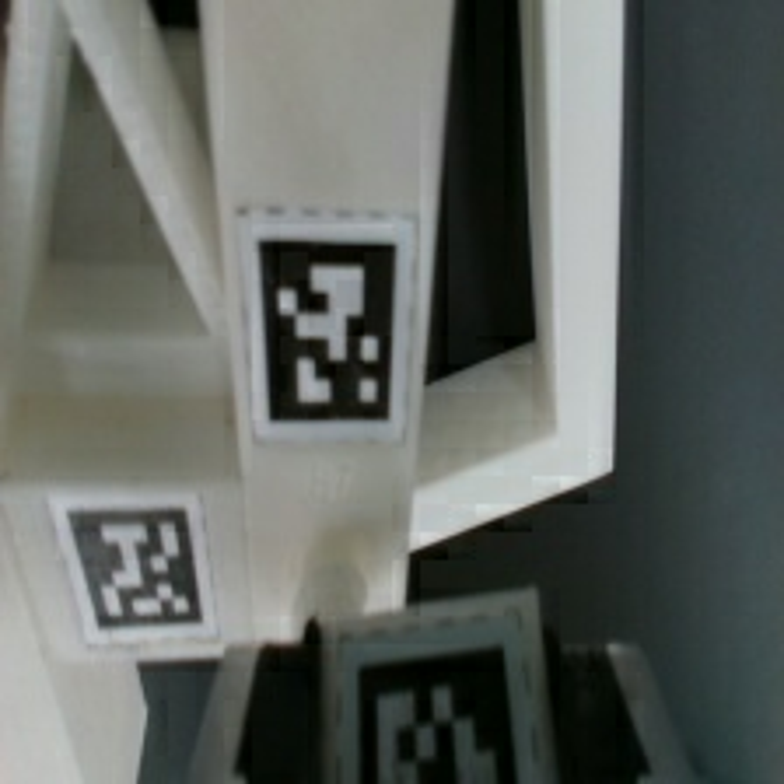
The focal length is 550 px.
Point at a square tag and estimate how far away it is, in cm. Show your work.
Location: (138, 568)
Edges: (70, 575), (205, 558)
Apparent size = sqrt((205 - 70)**2 + (575 - 558)**2) = 136 px
Physical size ~ 2.4 cm
Depth = focal length * physical size / apparent size = 550 * 2.4 / 136 = 9.7 cm
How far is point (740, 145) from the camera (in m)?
0.200
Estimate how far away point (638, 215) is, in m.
0.208
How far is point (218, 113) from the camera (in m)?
0.069
